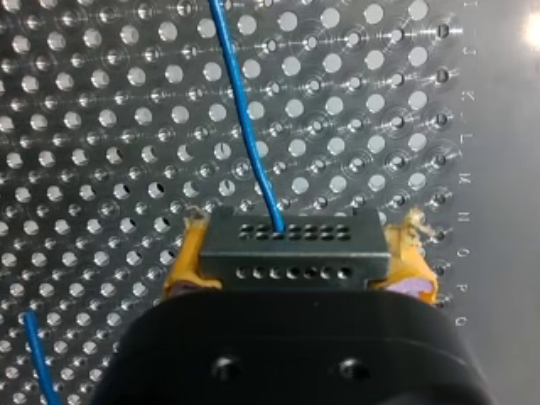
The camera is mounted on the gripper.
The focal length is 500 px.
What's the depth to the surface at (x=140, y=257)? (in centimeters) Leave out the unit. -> 29.7
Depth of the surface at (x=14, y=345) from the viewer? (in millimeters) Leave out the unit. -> 333
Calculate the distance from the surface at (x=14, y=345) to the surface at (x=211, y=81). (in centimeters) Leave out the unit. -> 21.7
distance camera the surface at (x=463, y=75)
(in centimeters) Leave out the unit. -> 23.6
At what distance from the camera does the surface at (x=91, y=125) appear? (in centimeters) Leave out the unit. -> 27.8
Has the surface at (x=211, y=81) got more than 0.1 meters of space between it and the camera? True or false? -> true
